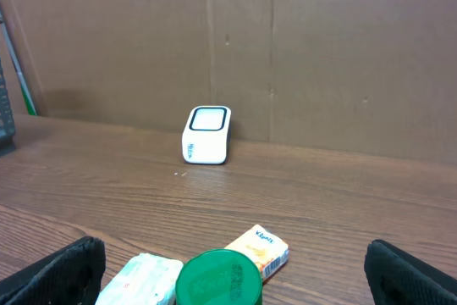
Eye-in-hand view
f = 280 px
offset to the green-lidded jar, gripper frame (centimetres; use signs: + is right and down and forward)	[-1.2, +10.3, +7.5]
